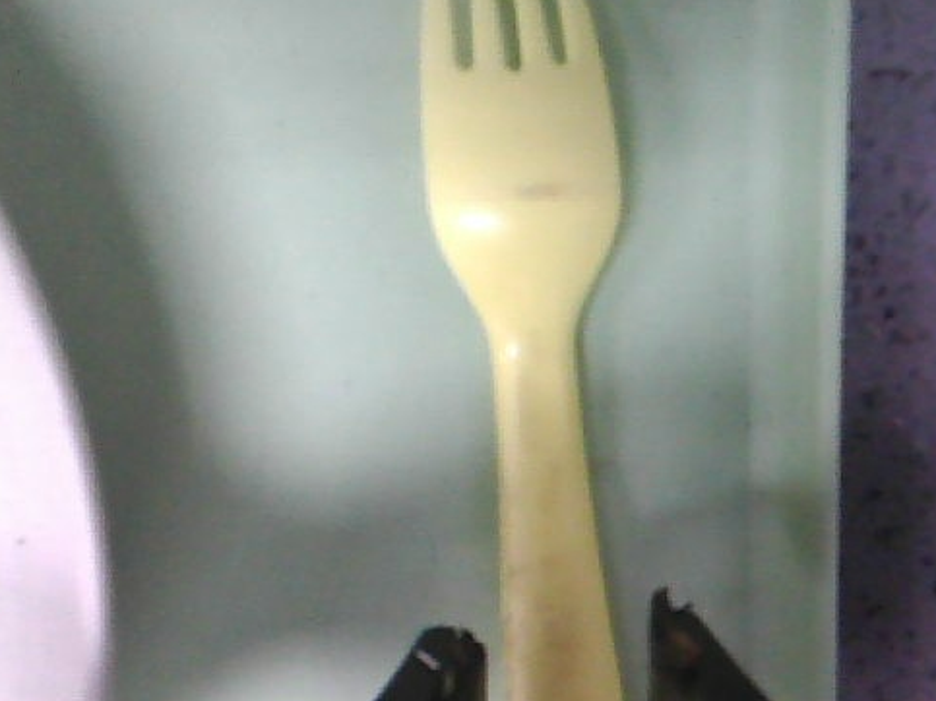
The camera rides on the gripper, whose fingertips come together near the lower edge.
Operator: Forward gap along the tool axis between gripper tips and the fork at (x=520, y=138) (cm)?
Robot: The forward offset of the fork at (x=520, y=138) from the gripper's fingertips along the gripper's pointing direction is 3.6 cm.
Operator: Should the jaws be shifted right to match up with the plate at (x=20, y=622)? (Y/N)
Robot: N
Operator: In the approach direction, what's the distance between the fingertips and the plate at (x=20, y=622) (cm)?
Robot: The approach depth from the fingertips to the plate at (x=20, y=622) is about 0.6 cm.
